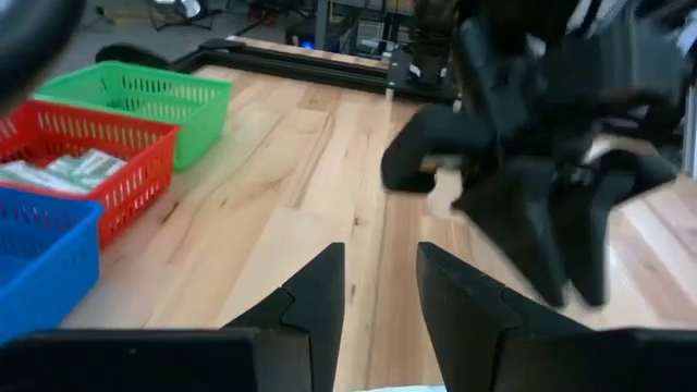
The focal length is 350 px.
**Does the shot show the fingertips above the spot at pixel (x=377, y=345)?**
yes

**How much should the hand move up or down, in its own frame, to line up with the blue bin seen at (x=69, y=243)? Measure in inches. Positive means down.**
1.2

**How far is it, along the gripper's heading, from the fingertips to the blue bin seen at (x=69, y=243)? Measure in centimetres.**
7.1

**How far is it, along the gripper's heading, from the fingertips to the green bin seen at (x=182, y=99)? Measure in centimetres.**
31.5

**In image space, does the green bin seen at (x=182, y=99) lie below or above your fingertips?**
above

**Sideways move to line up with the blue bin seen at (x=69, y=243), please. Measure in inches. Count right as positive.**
-6.3

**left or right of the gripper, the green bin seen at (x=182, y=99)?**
left

